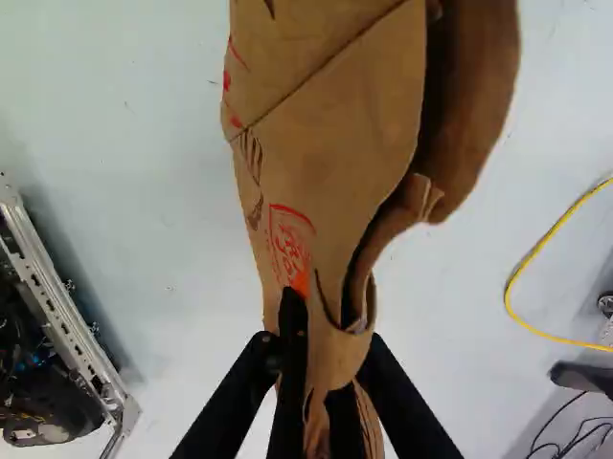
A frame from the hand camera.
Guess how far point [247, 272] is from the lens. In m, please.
0.474 m
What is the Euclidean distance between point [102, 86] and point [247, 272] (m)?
0.386 m
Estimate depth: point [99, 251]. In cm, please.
43.3 cm
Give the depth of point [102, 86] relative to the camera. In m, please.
0.349 m
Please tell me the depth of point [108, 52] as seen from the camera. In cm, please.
33.4 cm
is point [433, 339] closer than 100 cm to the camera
yes
